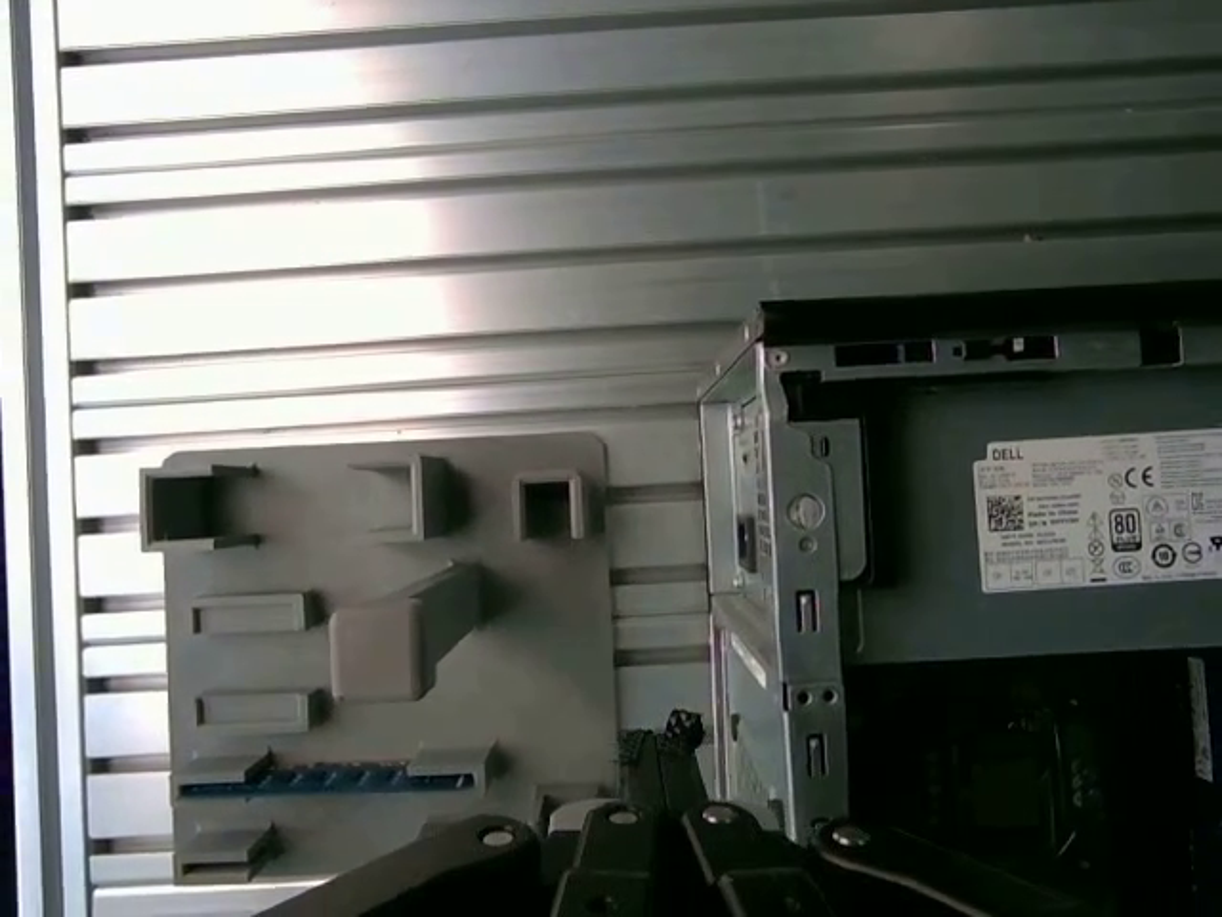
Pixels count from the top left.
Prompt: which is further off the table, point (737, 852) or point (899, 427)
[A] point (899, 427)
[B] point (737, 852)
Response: B

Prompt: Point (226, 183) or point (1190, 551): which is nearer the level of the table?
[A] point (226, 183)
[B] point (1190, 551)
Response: A

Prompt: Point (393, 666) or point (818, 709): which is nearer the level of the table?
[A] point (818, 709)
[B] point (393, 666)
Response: B

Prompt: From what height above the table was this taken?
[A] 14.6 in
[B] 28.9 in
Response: A

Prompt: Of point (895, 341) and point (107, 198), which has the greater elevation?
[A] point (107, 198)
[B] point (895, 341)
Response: B

